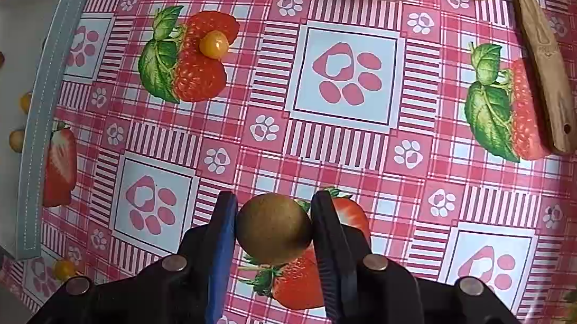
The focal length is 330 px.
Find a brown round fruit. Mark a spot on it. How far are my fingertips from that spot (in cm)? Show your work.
Where the fingertips would meet: at (275, 209), depth ≈ 12.9 cm
Brown round fruit: at (273, 227), depth ≈ 10.4 cm
Forward = object depth − fingertip depth = 10.4 − 12.9 = -2.5 cm
Right of the fingertips ≈ -0.1 cm
Down from the fingertips ≈ -0.1 cm
Total distance = √(forward² + right² + down²) = √((-2.5)² + (-0.1)² + (-0.1)²) = 2.5 cm
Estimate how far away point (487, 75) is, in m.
0.193
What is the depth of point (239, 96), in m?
0.233
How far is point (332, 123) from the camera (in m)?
0.215
